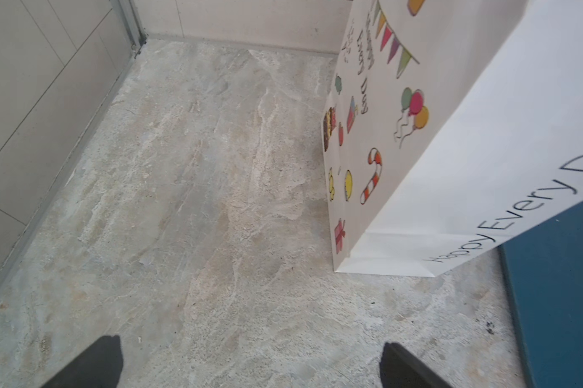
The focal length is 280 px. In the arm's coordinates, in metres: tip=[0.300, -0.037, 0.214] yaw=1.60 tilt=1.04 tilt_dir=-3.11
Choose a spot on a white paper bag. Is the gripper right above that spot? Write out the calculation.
White paper bag: pixel (496, 107)
Where the gripper would land: (252, 371)
Error right in the image ≈ 0.105 m
Error up in the image ≈ 0.082 m
Image right, in the arm's axes = (cos(yaw), sin(yaw)) = (cos(1.60), sin(1.60)) = (-0.029, 1.000)
Image up, in the arm's axes = (-sin(yaw), cos(yaw)) = (-1.000, -0.029)
Move = error right × image right + error up × image up = 0.105 × (-0.029, 1.000) + 0.082 × (-1.000, -0.029) = (-0.085, 0.103) m
Target = tip + move = (0.300, -0.037) + (-0.085, 0.103) = (0.215, 0.066) m
Length of the move = √((-0.085)² + 0.103²) = 0.134 m
Lined up (within 0.02 m)? 0.134 ≥ 0.02, so no
